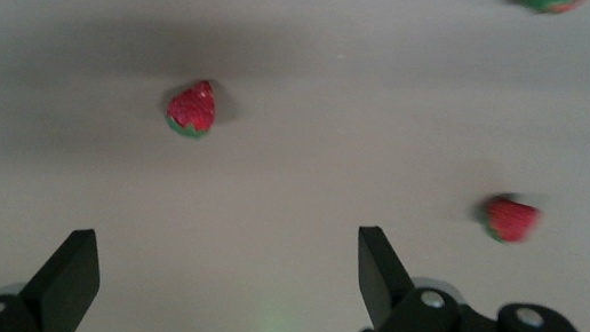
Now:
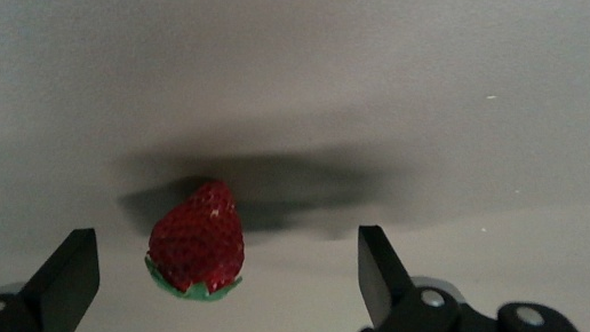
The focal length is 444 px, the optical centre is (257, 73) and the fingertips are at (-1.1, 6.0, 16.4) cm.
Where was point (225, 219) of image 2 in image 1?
[210, 98]
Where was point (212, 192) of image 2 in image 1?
[205, 85]
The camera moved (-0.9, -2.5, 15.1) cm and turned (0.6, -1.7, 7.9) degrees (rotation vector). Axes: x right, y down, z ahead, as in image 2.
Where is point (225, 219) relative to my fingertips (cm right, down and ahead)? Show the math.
Match in image 1: (210, 98)
Lens distortion: small
With the camera's turn undone = (210, 98) rotated by (-0.6, 1.7, -7.9) degrees = (227, 108)
Shift in y = 108 - 219 = -111 px
Pixels from centre = 108 - 73 = 35 px
Depth = (focal length · move down - pixels from centre · move ahead) / shift = (444 · (-2.5) - 35 · 15.1) / (-111) = (-1110 - 528.5) / (-111) = -1638.5 / (-111) = 14.8 cm
Right of the camera = (x - centre x) · depth / focal length = (225 - 257) · 14.8 / 444 = -1.1 cm
Down from the camera = (y - centre y) · depth / focal length = (219 - 73) · 14.8 / 444 = 4.9 cm
Offset = (right, down, depth) - fingertips = (-1.1, 4.9, 14.8) - (-1.1, 6.0, 16.4) = (0.0, -1.1, -1.6) cm
Would the fingertips close on that exact spot? maybe
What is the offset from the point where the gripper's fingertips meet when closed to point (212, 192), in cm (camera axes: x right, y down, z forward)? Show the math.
Match in image 1: (205, 85)
Lens distortion: small
With the camera's turn undone = (205, 85) rotated by (-0.6, 1.7, -7.9) degrees = (221, 96)
Shift in y = 96 - 192 = -96 px
Pixels from centre = 96 - 73 = 23 px
Depth = (focal length · move down - pixels from centre · move ahead) / shift = (444 · (-2.5) - 23 · 15.1) / (-96) = (-1110 - 347.3) / (-96) = -1457.3 / (-96) = 15.2 cm
Right of the camera = (x - centre x) · depth / focal length = (212 - 257) · 15.2 / 444 = -1.5 cm
Down from the camera = (y - centre y) · depth / focal length = (192 - 73) · 15.2 / 444 = 4.1 cm
Offset = (right, down, depth) - fingertips = (-1.5, 4.1, 15.2) - (-1.1, 6.0, 16.4) = (-0.4, -1.9, -1.2) cm
Would the fingertips close on that exact spot? no
